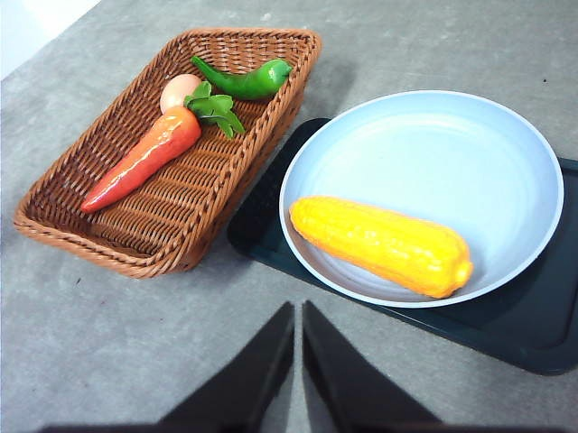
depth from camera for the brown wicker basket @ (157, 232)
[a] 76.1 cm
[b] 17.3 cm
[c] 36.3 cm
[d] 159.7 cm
c
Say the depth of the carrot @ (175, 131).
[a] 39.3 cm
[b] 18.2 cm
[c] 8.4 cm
a
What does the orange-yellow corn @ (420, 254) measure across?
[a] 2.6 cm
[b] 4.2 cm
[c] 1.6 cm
b
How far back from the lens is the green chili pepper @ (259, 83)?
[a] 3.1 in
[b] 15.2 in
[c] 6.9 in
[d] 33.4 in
b
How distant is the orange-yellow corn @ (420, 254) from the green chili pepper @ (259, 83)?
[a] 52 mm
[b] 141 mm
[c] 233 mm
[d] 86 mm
c
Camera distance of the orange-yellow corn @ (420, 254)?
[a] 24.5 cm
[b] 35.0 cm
a
